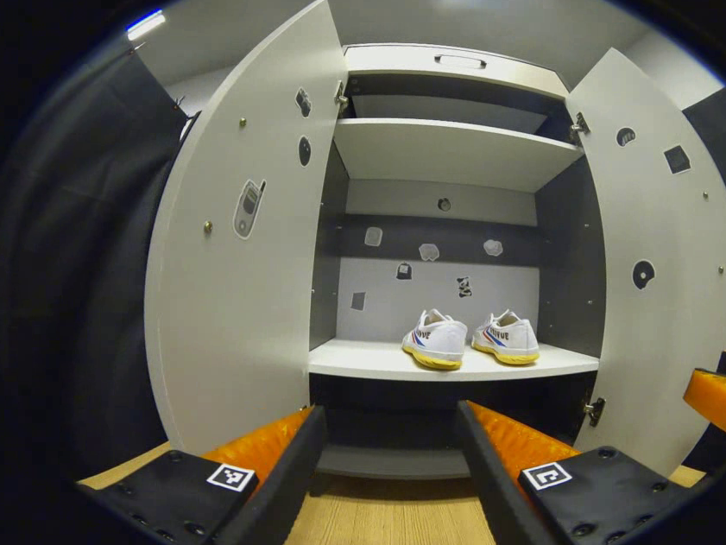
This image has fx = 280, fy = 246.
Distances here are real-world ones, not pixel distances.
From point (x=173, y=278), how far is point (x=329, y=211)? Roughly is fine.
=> 41 cm
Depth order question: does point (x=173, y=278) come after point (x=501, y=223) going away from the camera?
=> nope
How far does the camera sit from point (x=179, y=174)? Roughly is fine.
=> 13 cm
